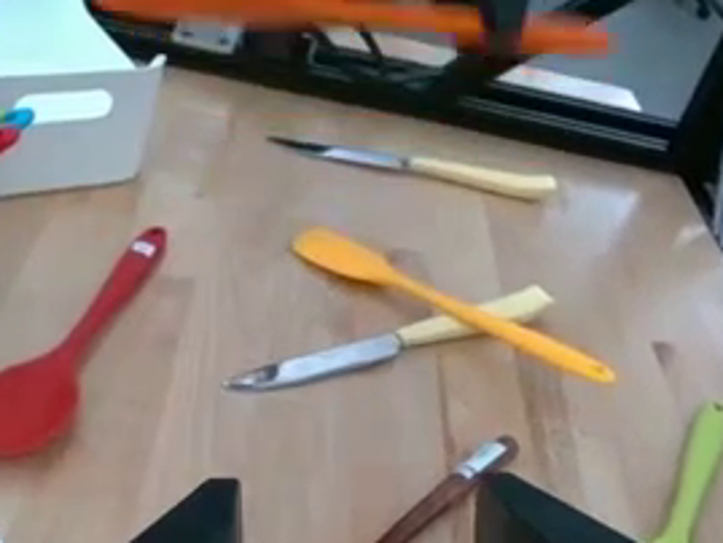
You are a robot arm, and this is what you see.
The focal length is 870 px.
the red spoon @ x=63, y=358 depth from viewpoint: 0.392 meters
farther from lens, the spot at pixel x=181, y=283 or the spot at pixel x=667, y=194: the spot at pixel x=667, y=194
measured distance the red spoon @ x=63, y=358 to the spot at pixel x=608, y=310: 0.344 meters
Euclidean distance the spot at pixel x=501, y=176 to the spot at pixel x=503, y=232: 0.065 meters
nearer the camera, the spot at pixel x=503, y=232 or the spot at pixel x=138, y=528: the spot at pixel x=138, y=528
